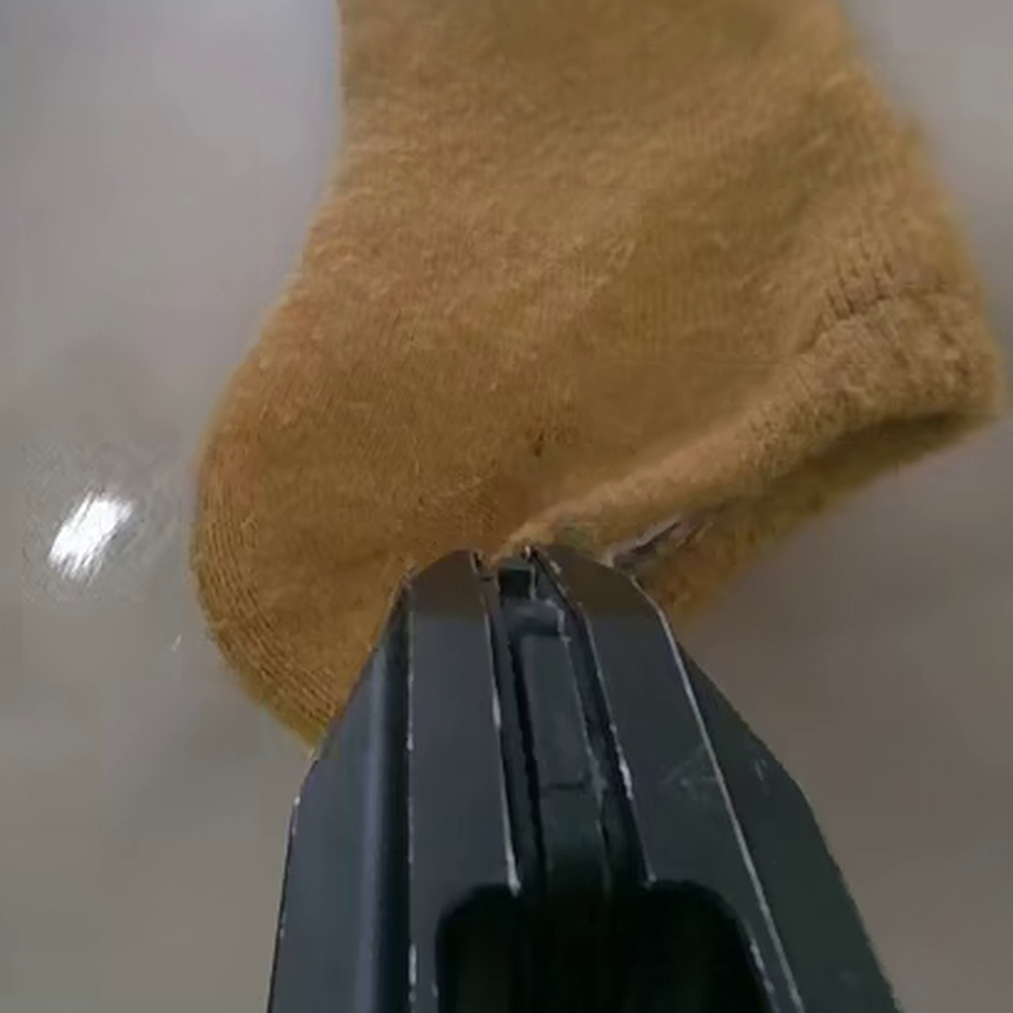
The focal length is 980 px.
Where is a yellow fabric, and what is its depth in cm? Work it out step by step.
Position in the image: (635, 278)
Endpoints: (263, 333), (901, 124)
Span in the image = sqrt((901 - 263)**2 + (333 - 124)**2) = 671 px
True span ~ 7.8 cm
Depth = focal length * true span / span in the image = 980 * 7.8 / 671 = 11.4 cm
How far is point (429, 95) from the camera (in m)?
0.14
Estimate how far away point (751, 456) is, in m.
0.10
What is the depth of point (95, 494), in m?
0.15
